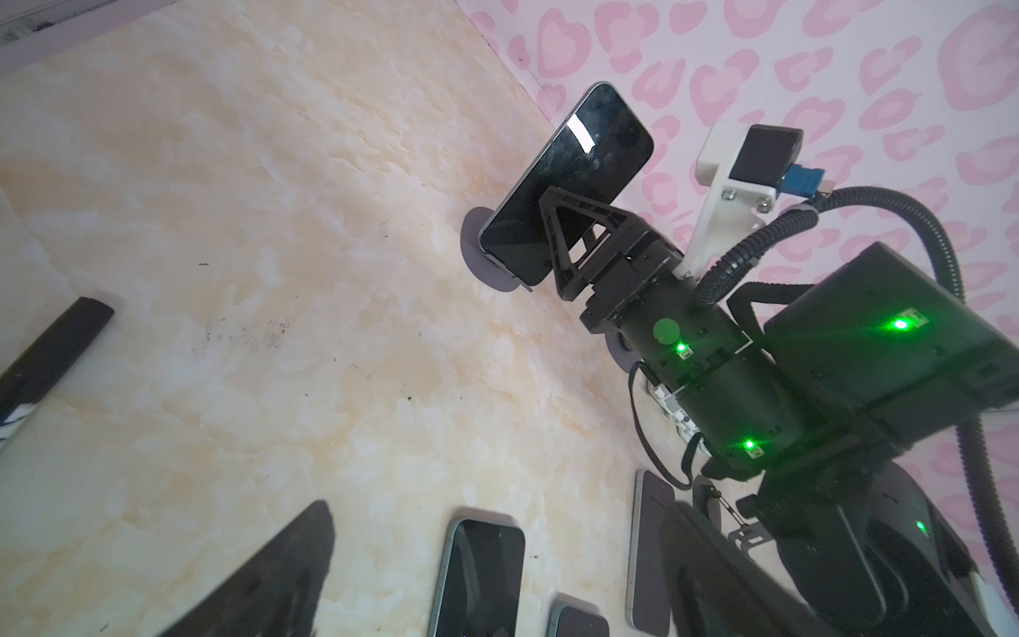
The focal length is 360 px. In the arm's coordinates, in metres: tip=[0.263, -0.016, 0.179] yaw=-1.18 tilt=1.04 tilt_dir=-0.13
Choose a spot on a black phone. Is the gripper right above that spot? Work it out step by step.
Black phone: at (649, 611)
Going straight down, the gripper lands at: (317, 491)
Error right in the picture ≈ 0.339 m
Error up in the picture ≈ -0.119 m
Picture right, in the arm's axes = (cos(yaw), sin(yaw)) = (cos(-1.18), sin(-1.18)) = (0.381, -0.925)
Picture up, in the arm's axes = (-sin(yaw), cos(yaw)) = (0.925, 0.381)
Move = error right · picture right + error up · picture up = 0.339 · (0.381, -0.925) + (-0.119) · (0.925, 0.381) = (0.019, -0.359) m
New position = tip + move = (0.263, -0.016) + (0.019, -0.359) = (0.282, -0.375) m
Distance to move = √(0.019² + (-0.359)²) = 0.360 m
Lined up (within 0.02 m)? 0.360 ≥ 0.02, so no
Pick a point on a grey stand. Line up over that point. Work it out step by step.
Grey stand: at (468, 246)
Going straight down, the gripper lands at: (317, 491)
Error right in the picture ≈ 0.100 m
Error up in the picture ≈ 0.199 m
Picture right, in the arm's axes = (cos(yaw), sin(yaw)) = (cos(-1.18), sin(-1.18)) = (0.381, -0.925)
Picture up, in the arm's axes = (-sin(yaw), cos(yaw)) = (0.925, 0.381)
Move = error right · picture right + error up · picture up = 0.100 · (0.381, -0.925) + 0.199 · (0.925, 0.381) = (0.222, -0.017) m
New position = tip + move = (0.263, -0.016) + (0.222, -0.017) = (0.485, -0.033) m
Distance to move = √(0.222² + (-0.017)²) = 0.223 m
Already lined up (within 0.02 m)? 0.223 ≥ 0.02, so no
